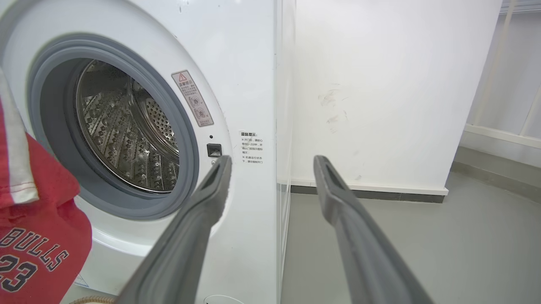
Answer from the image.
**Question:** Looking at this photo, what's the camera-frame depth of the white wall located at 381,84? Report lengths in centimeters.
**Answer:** 78.0

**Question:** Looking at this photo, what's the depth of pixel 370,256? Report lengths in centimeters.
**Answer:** 6.3

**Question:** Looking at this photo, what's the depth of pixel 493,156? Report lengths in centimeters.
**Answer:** 118.7

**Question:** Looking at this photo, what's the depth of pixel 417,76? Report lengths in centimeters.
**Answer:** 74.5

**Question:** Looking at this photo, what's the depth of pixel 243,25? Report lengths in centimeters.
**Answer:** 23.4

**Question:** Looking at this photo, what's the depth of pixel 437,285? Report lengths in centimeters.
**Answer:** 58.5

